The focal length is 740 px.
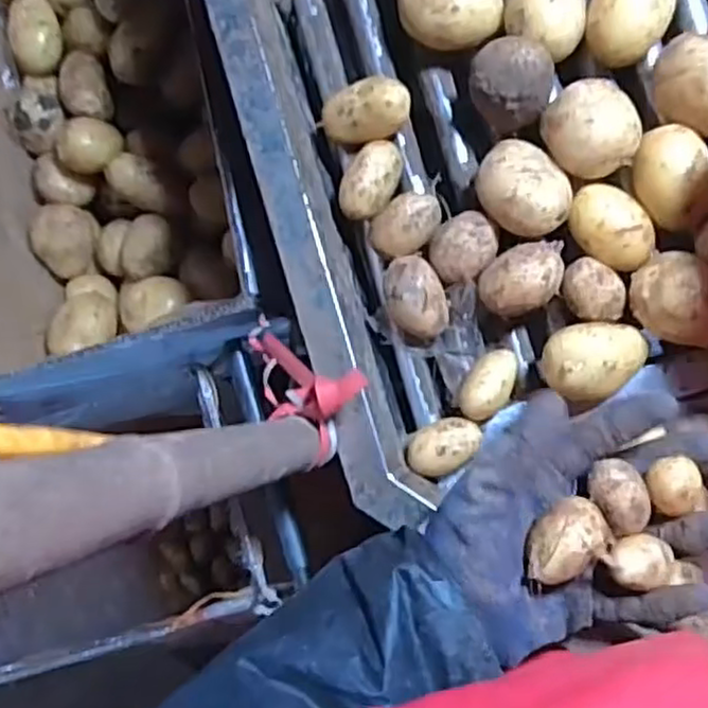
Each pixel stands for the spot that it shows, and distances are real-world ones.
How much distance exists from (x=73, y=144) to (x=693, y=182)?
18.97 inches

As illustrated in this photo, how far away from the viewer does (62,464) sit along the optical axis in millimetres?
192

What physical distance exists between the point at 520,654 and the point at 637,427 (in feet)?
0.398

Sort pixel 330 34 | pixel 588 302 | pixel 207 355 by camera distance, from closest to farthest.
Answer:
pixel 588 302 → pixel 330 34 → pixel 207 355

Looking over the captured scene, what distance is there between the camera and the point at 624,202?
0.402 m

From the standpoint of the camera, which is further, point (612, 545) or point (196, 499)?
point (612, 545)

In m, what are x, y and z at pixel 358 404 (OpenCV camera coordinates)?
(0.005, 0.029, 0.414)

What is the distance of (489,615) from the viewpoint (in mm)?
328

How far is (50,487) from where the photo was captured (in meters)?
0.181

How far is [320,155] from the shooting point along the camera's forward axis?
0.480 metres

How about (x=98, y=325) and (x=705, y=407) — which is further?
(x=98, y=325)

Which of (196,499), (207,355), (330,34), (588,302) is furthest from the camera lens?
(207,355)

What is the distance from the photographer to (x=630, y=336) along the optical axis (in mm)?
396

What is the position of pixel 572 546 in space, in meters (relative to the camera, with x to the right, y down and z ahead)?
(0.100, 0.088, 0.327)

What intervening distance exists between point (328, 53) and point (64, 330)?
32.1cm

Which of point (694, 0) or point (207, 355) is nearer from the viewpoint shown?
point (694, 0)

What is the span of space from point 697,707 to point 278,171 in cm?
32.9

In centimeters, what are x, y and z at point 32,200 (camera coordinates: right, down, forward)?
(-27.8, -13.3, 69.0)

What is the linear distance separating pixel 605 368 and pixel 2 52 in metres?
0.592

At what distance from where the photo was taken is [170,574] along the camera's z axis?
918 millimetres

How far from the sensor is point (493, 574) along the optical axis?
329 mm

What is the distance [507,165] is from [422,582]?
0.227m

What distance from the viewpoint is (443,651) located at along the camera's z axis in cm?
31.7
